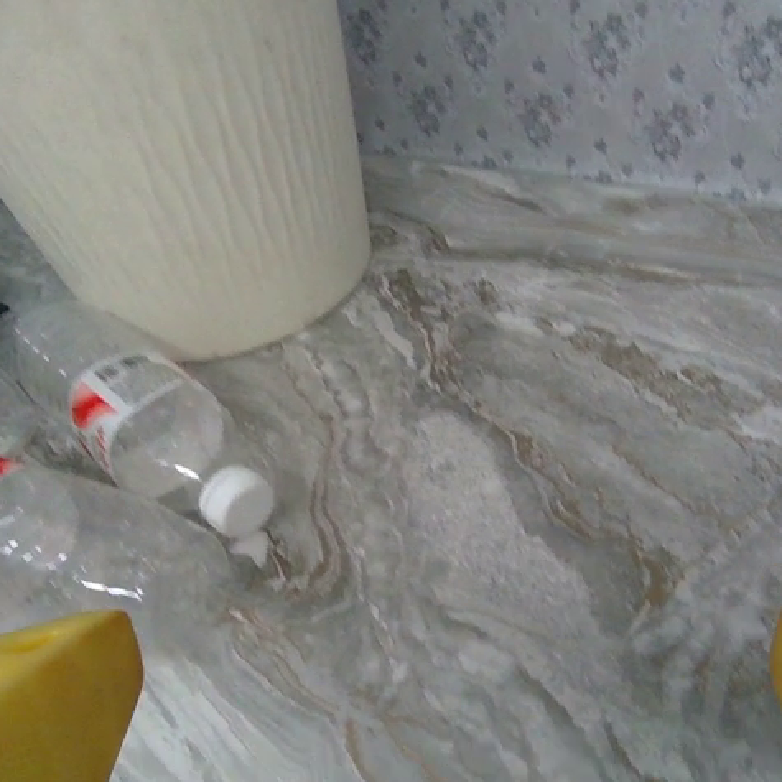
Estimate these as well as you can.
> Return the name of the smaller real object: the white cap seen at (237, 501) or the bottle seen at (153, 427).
The white cap
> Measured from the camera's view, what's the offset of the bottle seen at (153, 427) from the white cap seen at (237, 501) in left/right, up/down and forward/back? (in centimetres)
Left: 5.0 cm, up: 3.3 cm, forward: 2.3 cm
